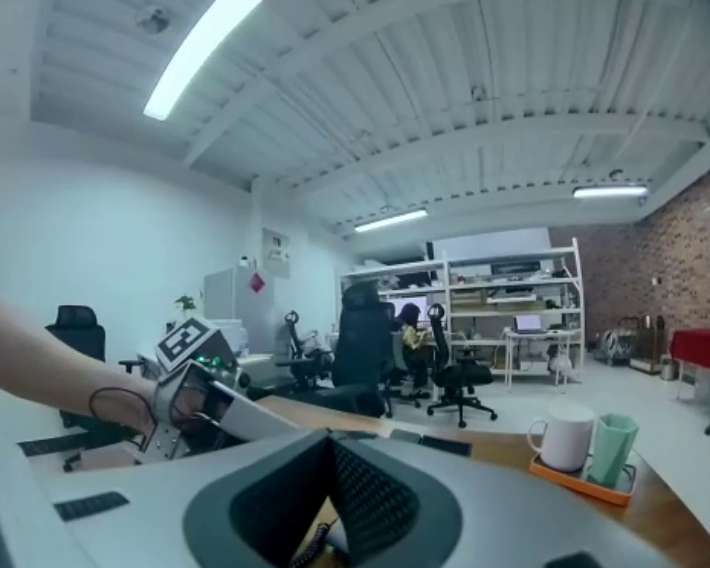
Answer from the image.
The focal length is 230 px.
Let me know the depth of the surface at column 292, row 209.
Around 3.16 m
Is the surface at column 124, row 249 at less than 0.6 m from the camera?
No
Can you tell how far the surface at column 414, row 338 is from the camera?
Around 2.33 m
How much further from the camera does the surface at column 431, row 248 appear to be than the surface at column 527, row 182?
Around 1.94 m
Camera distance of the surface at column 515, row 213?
Around 3.31 m
